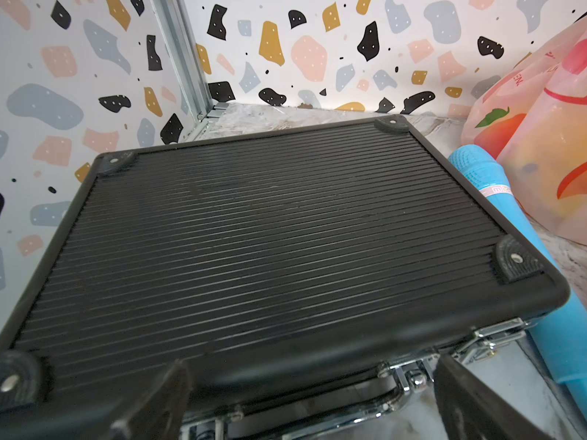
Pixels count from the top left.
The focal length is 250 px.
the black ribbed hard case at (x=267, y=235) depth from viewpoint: 15.8 centimetres.
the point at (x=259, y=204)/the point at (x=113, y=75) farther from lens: The point at (x=113, y=75).
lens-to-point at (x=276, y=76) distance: 41.0 centimetres.
